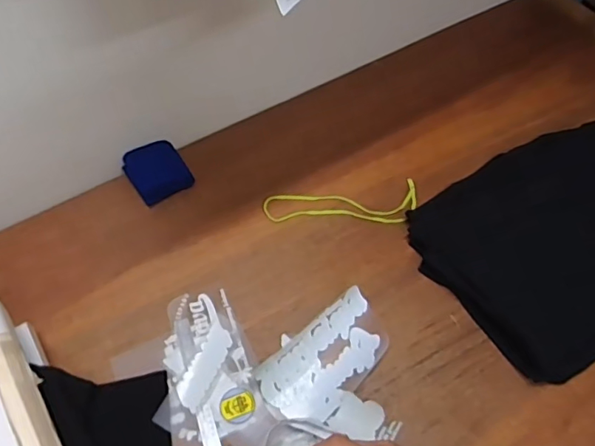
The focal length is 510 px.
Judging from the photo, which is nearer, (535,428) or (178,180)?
(535,428)

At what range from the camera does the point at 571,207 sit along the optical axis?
97.2cm

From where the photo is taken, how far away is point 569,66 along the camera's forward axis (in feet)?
4.02

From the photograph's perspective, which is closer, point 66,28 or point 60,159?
point 66,28

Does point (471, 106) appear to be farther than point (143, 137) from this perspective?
Yes

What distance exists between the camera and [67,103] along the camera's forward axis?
944 mm

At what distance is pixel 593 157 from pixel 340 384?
69.2 centimetres

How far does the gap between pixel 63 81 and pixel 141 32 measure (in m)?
0.17

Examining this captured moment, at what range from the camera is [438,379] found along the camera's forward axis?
850mm

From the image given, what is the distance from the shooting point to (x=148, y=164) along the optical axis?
1024mm

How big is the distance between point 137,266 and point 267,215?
10.28 inches

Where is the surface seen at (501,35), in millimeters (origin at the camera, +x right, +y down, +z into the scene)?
(565, -519, 1423)

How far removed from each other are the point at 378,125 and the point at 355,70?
0.21 metres

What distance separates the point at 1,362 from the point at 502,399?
0.74m

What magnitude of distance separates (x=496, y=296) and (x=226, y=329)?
0.46 metres

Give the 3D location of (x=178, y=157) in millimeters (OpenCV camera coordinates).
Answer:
(-245, -135, 1057)

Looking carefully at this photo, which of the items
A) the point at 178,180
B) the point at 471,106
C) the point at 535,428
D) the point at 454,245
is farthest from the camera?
the point at 471,106

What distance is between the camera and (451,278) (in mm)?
920

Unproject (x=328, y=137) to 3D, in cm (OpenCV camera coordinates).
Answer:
(6.8, -18.7, 112.4)

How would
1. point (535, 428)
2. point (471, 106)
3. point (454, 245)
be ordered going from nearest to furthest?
point (535, 428) < point (454, 245) < point (471, 106)

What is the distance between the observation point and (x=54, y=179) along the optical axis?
0.99m

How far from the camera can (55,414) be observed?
683mm

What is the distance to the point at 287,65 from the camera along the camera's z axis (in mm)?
1066
